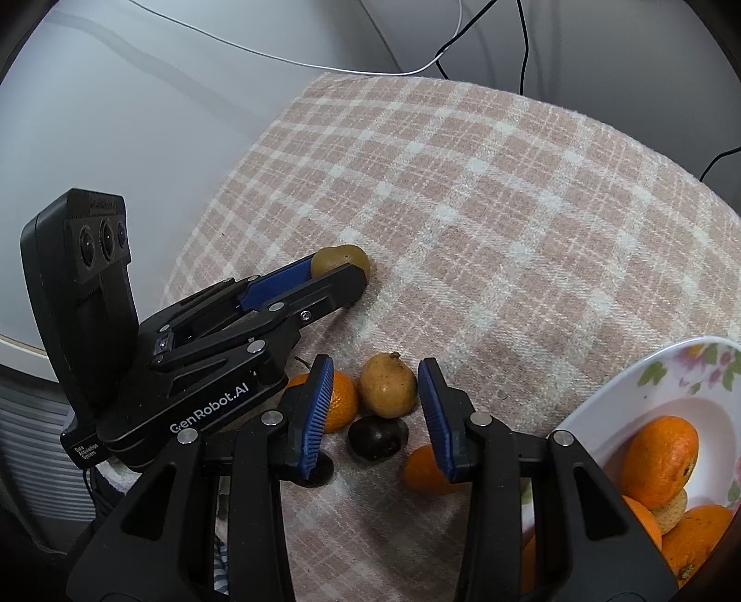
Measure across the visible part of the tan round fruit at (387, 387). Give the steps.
Actual size ≈ 3.1 cm
Opposite edges: (385, 352), (389, 419)
Size in the image = √((389 − 385)² + (419 − 352)²) = 67 px
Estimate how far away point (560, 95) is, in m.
0.23
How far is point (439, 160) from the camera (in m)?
0.16
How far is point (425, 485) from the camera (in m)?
0.10
